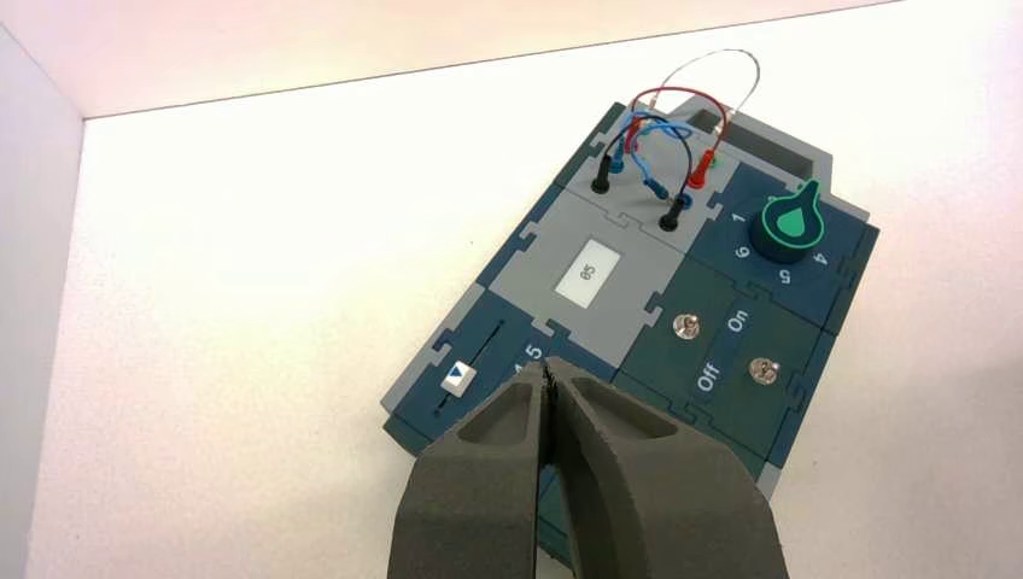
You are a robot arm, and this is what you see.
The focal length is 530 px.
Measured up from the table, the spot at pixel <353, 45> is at 4.2 cm.
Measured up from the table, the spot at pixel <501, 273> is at 8.2 cm.
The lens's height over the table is 40.0 cm.
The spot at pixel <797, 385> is 8.2 cm above the table.
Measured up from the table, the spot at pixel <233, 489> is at 0.0 cm.
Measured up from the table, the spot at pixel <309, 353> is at 0.0 cm.
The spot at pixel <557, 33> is 1.6 cm above the table.
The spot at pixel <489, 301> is 8.4 cm above the table.
